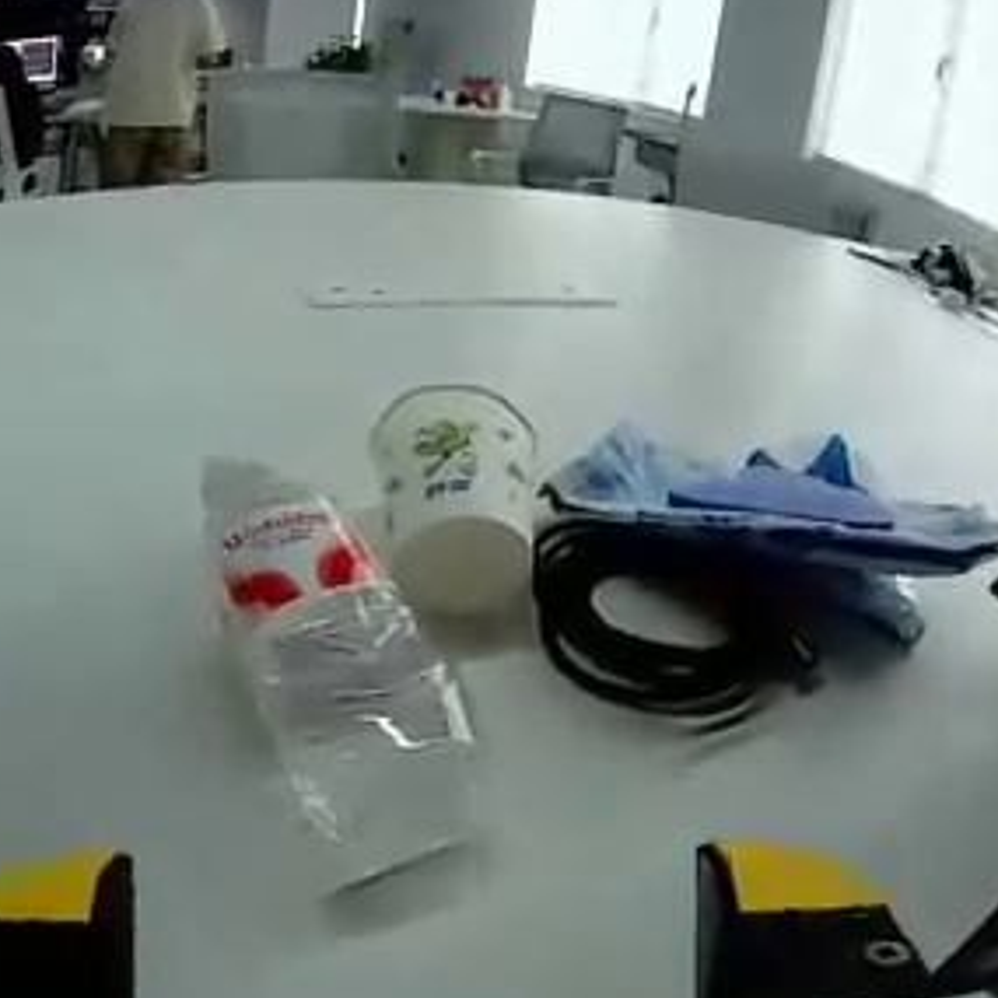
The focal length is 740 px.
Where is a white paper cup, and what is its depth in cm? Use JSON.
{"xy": [453, 491], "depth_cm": 26.8}
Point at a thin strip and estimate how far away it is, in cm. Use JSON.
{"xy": [453, 295], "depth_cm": 62.5}
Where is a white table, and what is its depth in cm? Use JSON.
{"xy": [40, 397], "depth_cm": 41.4}
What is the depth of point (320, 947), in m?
0.180
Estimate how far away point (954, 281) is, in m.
1.306
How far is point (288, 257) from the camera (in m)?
0.687
